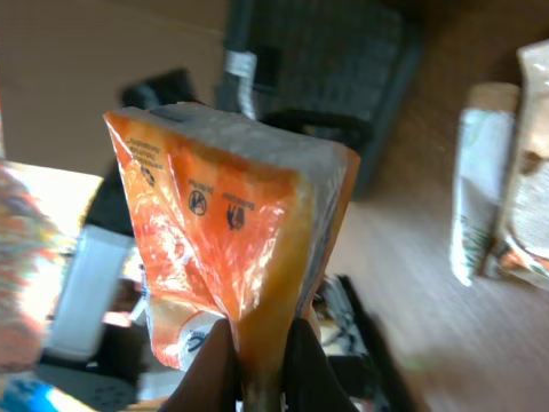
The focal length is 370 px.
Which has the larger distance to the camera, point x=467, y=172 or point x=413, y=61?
point x=413, y=61
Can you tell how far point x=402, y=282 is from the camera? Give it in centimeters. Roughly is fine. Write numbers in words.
fifty-seven centimetres
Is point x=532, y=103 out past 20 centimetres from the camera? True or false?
true
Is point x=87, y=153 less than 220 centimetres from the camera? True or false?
true
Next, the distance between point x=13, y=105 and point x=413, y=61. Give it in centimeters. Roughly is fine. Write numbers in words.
eighty-four centimetres
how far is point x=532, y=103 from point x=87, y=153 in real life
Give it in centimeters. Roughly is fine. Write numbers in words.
eighty-eight centimetres
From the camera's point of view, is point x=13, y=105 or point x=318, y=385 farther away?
point x=13, y=105
